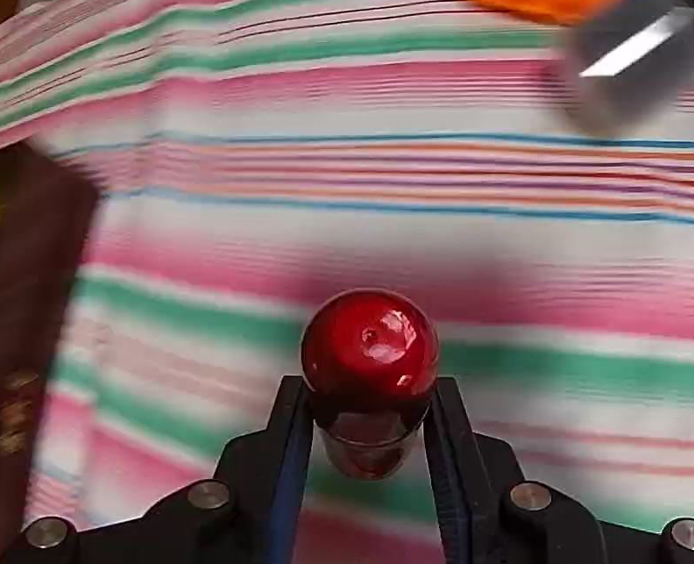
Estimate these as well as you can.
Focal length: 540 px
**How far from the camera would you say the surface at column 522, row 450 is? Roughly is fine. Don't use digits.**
Fifteen centimetres.

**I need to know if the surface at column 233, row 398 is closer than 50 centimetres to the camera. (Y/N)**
Y.

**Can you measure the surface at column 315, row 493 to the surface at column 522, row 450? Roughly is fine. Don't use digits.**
Seven centimetres.

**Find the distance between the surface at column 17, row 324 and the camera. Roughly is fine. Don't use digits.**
Twenty-three centimetres.

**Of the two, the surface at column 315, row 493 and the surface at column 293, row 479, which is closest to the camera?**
The surface at column 293, row 479.

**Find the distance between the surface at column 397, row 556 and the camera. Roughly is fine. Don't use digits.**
Fifteen centimetres.

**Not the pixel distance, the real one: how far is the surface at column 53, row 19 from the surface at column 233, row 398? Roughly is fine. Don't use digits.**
Forty-nine centimetres.

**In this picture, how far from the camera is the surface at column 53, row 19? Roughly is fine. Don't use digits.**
Forty-six centimetres.

